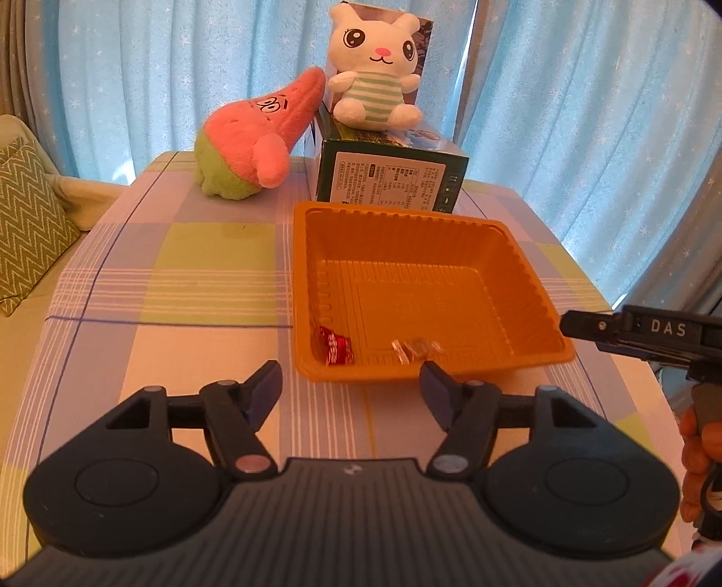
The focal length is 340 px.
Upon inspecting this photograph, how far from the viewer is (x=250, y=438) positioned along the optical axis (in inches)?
2.71

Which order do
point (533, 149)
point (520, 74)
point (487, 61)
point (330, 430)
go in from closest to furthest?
1. point (330, 430)
2. point (487, 61)
3. point (520, 74)
4. point (533, 149)

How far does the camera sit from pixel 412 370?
24.0cm

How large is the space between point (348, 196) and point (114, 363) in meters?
0.341

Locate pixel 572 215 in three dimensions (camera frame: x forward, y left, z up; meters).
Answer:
(0.755, -0.585, 0.190)

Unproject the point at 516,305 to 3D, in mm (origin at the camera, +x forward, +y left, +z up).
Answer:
(363, -190, -23)

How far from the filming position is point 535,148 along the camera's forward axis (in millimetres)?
672

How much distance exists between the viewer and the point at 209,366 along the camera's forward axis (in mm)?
278

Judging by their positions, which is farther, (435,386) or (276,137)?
(276,137)

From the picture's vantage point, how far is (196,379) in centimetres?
26.6

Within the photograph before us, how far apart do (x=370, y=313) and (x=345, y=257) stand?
81 millimetres

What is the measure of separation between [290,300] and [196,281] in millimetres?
110

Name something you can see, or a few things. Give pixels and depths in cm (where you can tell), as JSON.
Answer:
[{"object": "orange plastic tray", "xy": [496, 275], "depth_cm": 40.1}, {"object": "red-wrapped snack", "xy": [336, 348], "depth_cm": 29.4}, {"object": "green box", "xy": [391, 179], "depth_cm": 42.7}, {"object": "white plush rabbit", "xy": [375, 68], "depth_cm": 35.5}, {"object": "pink-and-green plush", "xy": [253, 140], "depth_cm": 41.7}, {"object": "cushion", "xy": [27, 217]}]

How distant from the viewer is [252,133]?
41.8cm

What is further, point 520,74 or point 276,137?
point 520,74

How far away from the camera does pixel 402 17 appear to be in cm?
35.9

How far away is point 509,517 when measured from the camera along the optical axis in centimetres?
4.2

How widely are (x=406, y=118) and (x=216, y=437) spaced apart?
418 mm
